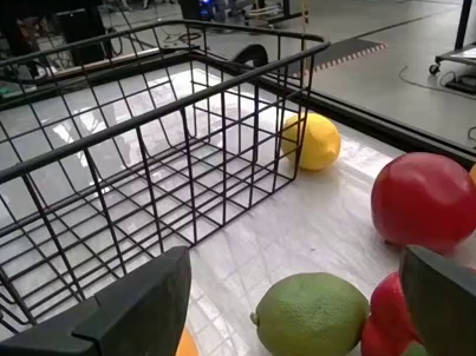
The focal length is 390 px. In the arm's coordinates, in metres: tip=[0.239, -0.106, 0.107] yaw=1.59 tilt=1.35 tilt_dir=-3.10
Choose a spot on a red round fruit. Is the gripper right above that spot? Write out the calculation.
Red round fruit: at (425, 202)
Spot straight below the gripper: below the image
Offset right in the image ~ 0.093 m
Offset up in the image ~ 0.131 m
Image right, in the arm's axes = (cos(yaw), sin(yaw)) = (cos(1.59), sin(1.59)) = (-0.019, 1.000)
Image up, in the arm's axes = (-sin(yaw), cos(yaw)) = (-1.000, -0.019)
Move = offset right * image right + offset up * image up = 0.093 * (-0.019, 1.000) + 0.131 * (-1.000, -0.019) = (-0.133, 0.091) m
Target = tip + move = (0.239, -0.106) + (-0.133, 0.091) = (0.106, -0.015) m
Distance to move = sqrt((-0.133)**2 + 0.091**2) = 0.161 m
Lined up (within 0.02 m)? 0.161 >= 0.02, so no
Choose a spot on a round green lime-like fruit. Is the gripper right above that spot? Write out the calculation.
Round green lime-like fruit: at (311, 318)
Spot straight below the gripper: below the image
Offset right in the image ~ 0.009 m
Offset up in the image ~ 0.053 m
Image right, in the arm's axes = (cos(yaw), sin(yaw)) = (cos(1.59), sin(1.59)) = (-0.019, 1.000)
Image up, in the arm's axes = (-sin(yaw), cos(yaw)) = (-1.000, -0.019)
Move = offset right * image right + offset up * image up = 0.009 * (-0.019, 1.000) + 0.053 * (-1.000, -0.019) = (-0.053, 0.008) m
Target = tip + move = (0.239, -0.106) + (-0.053, 0.008) = (0.186, -0.098) m
Distance to move = sqrt((-0.053)**2 + 0.008**2) = 0.054 m
Lined up (within 0.02 m)? 0.054 >= 0.02, so no
